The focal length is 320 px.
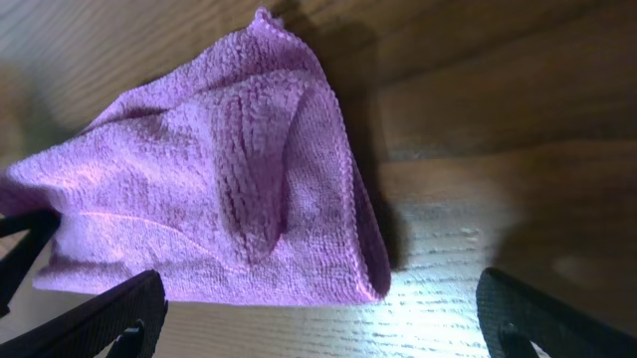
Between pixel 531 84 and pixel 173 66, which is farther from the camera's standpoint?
pixel 173 66

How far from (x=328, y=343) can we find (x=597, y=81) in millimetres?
132

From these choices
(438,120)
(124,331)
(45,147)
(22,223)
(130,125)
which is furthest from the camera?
(45,147)

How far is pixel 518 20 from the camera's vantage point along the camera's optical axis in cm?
8.8

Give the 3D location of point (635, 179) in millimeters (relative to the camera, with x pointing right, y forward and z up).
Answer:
(80, 80, 0)

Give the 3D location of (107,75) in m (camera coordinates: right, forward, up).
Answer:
(-0.136, 0.209, 0.067)

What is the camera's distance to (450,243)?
0.349ft

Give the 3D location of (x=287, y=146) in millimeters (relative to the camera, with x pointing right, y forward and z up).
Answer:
(-11, 125, 12)

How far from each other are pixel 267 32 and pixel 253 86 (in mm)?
24

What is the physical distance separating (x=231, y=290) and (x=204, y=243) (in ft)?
0.083

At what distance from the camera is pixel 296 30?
0.127 m

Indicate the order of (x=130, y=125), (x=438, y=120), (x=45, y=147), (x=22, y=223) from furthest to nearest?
(x=45, y=147) → (x=22, y=223) → (x=130, y=125) → (x=438, y=120)

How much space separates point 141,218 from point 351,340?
5.17 inches

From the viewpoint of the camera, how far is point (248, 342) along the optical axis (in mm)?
170

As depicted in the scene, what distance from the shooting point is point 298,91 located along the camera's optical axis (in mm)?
114

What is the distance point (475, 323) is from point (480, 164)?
0.053 m

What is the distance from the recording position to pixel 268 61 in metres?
0.130

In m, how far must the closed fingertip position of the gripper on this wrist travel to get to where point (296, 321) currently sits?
0.064

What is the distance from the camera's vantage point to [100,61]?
0.695ft

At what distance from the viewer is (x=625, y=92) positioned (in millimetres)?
79

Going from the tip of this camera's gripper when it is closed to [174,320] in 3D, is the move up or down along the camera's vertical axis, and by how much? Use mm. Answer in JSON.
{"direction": "down", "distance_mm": 57}

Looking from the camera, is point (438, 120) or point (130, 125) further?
point (130, 125)

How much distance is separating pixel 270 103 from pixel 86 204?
0.589ft

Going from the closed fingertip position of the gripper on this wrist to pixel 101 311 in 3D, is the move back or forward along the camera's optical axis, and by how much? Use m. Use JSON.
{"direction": "back", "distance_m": 0.022}

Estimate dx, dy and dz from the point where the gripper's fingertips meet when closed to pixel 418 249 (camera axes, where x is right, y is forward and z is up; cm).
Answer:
(3.6, 1.8, 1.0)

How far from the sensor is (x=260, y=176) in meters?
0.120

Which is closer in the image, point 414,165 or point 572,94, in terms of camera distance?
point 572,94
